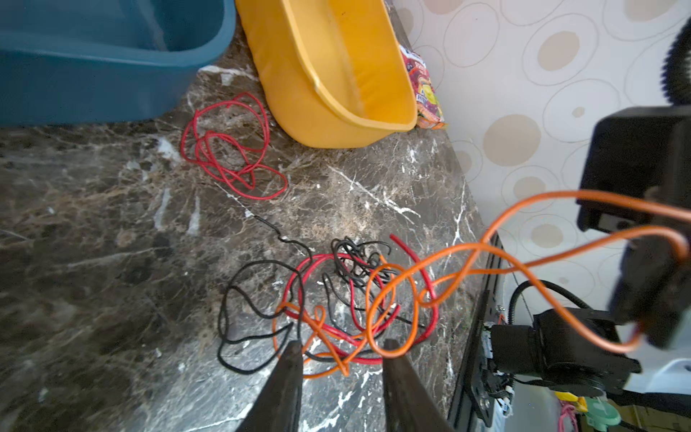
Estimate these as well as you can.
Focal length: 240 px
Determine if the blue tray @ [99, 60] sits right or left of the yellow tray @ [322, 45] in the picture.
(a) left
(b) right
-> (a)
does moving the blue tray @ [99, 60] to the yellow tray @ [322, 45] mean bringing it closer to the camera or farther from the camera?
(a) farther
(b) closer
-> (a)
